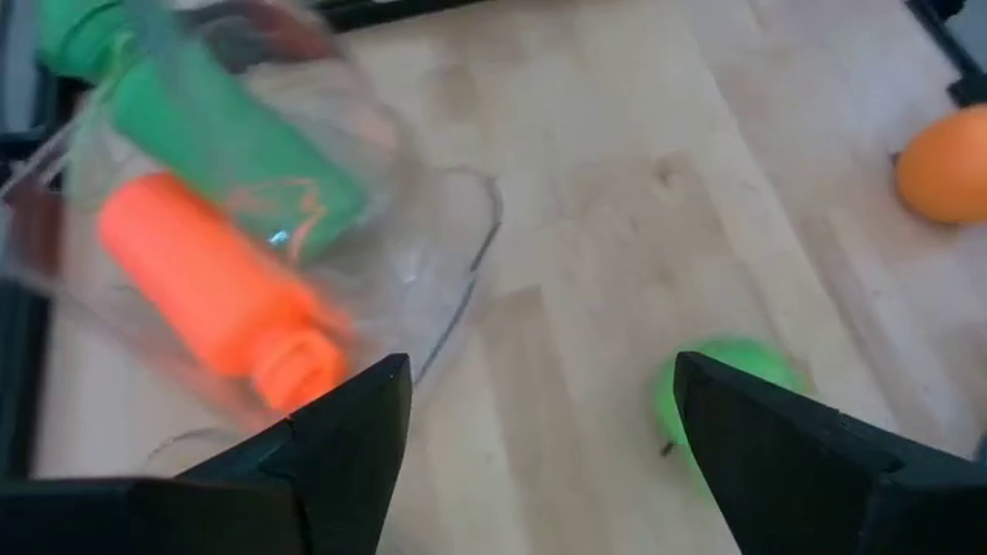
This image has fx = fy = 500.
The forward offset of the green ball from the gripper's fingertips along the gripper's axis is 131 millimeters.
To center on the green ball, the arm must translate right.
